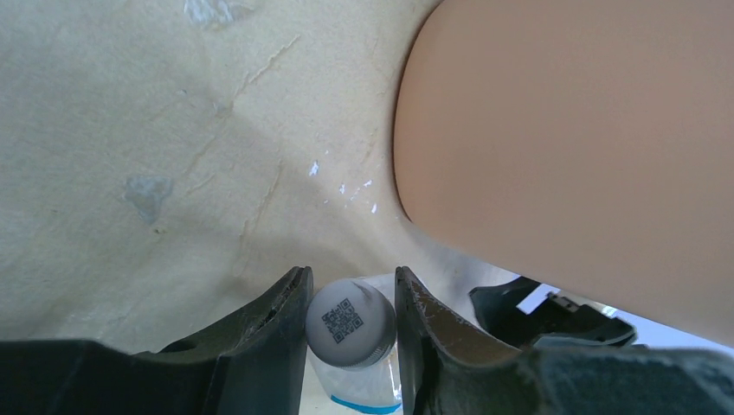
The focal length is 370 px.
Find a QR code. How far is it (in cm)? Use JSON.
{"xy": [343, 320], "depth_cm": 12.4}
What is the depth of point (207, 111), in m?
0.141
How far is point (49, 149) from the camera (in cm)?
10.5
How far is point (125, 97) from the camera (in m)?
0.117
